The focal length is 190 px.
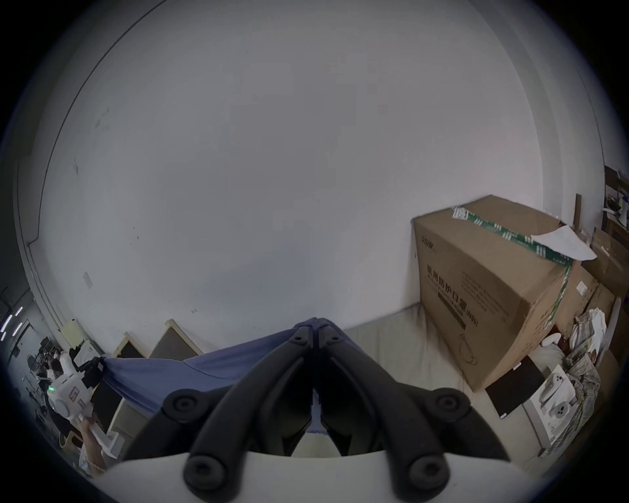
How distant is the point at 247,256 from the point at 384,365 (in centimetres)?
77.9

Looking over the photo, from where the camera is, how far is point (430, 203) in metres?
0.706

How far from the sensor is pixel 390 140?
60.5 cm

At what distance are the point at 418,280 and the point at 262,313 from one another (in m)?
0.840

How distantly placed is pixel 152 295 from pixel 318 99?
140.1cm

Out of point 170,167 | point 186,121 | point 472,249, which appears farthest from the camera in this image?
point 170,167

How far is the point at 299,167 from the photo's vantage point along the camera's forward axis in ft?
2.141

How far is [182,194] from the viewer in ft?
2.187

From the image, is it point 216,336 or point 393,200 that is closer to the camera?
point 393,200

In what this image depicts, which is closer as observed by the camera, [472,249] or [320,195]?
[472,249]

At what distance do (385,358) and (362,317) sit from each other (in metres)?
0.276

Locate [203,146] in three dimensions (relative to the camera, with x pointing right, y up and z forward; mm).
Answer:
(-455, 431, 594)

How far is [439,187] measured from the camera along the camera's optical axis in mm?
674

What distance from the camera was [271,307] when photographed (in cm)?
91.0

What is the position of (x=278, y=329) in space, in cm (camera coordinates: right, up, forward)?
(-20.2, -43.4, 97.2)

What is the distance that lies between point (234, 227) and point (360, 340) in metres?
0.805

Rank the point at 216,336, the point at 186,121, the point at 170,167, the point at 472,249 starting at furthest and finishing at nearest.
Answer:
1. the point at 216,336
2. the point at 170,167
3. the point at 186,121
4. the point at 472,249

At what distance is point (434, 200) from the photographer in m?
0.700

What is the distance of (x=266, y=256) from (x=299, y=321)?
0.405 meters

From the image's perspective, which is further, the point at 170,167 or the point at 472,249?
the point at 170,167

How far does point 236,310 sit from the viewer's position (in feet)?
3.009

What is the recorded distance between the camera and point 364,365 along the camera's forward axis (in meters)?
0.066

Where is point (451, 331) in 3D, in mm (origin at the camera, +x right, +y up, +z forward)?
(562, -325, 582)
